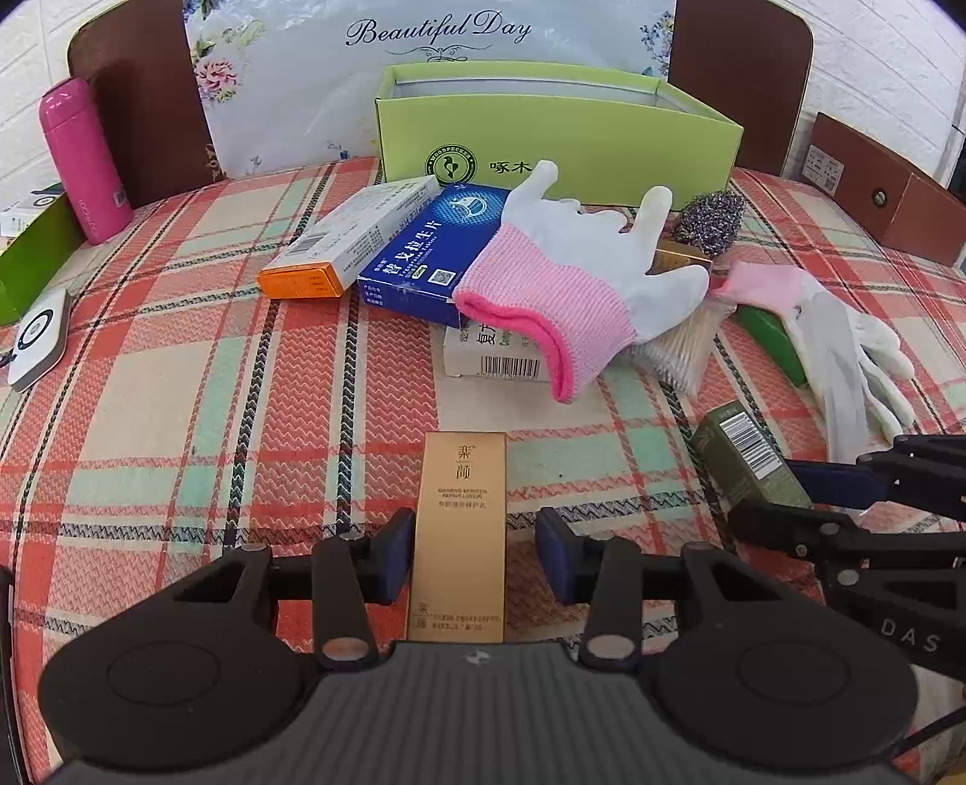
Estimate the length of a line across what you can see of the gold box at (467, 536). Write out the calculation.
Actual size ≈ 2.8 cm
Edge pixels: (414, 535), (506, 538)
Size in the image = sqrt((506 - 414)^2 + (538 - 535)^2) = 92 px
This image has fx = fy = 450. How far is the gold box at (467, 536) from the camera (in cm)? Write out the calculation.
Depth = focal length * actual size / size in the image = 450 * 2.8 / 92 = 13.7 cm
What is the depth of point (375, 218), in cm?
23.1
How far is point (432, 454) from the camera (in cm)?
15.3
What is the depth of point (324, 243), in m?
0.23
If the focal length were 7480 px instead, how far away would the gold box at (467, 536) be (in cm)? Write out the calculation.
Depth = focal length * actual size / size in the image = 7480 * 2.8 / 92 = 227.7 cm
